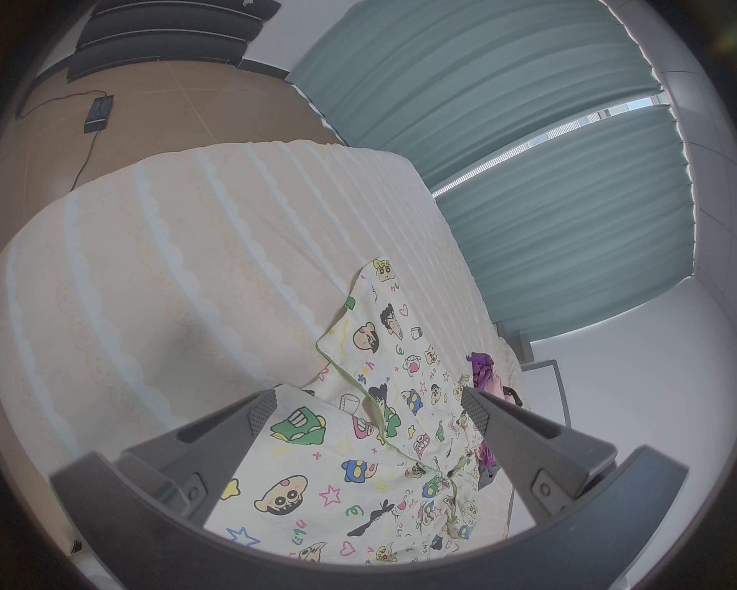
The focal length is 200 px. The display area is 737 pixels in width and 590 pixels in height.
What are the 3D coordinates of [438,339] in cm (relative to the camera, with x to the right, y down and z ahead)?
(17.0, 10.6, 46.0)

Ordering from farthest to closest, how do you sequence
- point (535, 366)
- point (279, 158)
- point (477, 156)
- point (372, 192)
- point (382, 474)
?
point (535, 366) → point (477, 156) → point (372, 192) → point (279, 158) → point (382, 474)

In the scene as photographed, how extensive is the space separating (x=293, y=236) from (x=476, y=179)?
4.781ft

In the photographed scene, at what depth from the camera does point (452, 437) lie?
350mm

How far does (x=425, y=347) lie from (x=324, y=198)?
33.5 cm

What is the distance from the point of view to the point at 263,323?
0.175m

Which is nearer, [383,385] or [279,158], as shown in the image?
[383,385]

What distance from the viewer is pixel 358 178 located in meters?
0.429

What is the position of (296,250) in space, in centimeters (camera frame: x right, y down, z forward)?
(-8.6, -5.5, 23.3)

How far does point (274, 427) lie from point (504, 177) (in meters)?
1.653

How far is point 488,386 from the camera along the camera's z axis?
1.856 ft

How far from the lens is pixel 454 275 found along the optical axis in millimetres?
811

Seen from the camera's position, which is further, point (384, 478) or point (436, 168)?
point (436, 168)

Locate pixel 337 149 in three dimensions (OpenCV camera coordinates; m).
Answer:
(-0.073, -0.350, 0.412)

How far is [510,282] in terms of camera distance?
1.503 meters

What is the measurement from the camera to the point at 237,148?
0.666 ft

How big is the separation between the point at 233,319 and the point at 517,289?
6.493 feet

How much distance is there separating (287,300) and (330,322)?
5.9 centimetres

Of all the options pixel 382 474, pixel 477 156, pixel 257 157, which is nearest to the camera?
pixel 382 474

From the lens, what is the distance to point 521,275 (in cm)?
142.5

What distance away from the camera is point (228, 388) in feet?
0.430

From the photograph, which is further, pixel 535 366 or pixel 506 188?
pixel 535 366

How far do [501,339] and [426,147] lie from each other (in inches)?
64.30
